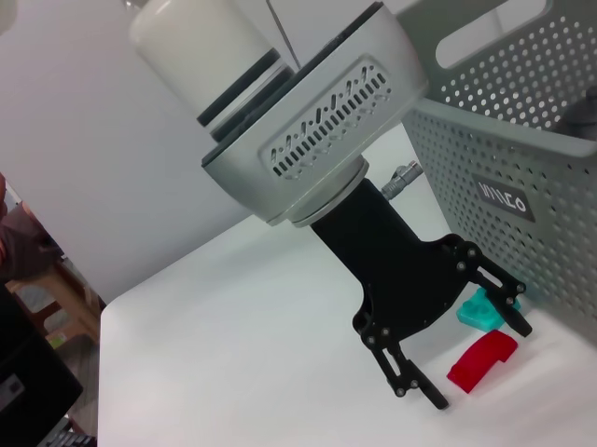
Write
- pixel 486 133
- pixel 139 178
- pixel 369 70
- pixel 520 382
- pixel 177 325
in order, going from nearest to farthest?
1. pixel 369 70
2. pixel 486 133
3. pixel 520 382
4. pixel 177 325
5. pixel 139 178

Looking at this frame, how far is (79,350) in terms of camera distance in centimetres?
226.8

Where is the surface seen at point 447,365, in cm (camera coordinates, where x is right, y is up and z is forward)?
(9.7, -9.4, 38.4)

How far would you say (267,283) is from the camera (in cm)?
58.5

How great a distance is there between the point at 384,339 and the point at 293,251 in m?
0.29

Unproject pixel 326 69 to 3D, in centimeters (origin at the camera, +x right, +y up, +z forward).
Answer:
(1.0, 6.9, 24.8)

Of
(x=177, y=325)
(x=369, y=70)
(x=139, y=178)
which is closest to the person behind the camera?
(x=369, y=70)

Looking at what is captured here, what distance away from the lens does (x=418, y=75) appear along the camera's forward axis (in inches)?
10.27

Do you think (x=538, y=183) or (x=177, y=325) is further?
(x=177, y=325)

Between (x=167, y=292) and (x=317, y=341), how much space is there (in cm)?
27.2

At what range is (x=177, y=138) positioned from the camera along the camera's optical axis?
2.333 feet

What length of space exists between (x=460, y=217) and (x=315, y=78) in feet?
0.73

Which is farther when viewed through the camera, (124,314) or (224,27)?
(124,314)

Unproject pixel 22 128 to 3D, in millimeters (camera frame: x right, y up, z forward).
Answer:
(-325, 113, 659)

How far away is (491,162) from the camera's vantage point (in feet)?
1.05

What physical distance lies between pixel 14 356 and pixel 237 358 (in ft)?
1.22

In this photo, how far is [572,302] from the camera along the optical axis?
1.070 feet

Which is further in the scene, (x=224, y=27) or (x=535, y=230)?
(x=535, y=230)

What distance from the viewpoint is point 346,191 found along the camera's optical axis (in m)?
0.29

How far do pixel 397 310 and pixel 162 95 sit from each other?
1.557ft

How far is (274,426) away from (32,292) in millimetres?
2623

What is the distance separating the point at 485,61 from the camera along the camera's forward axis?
0.48 meters

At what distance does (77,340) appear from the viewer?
7.651 ft
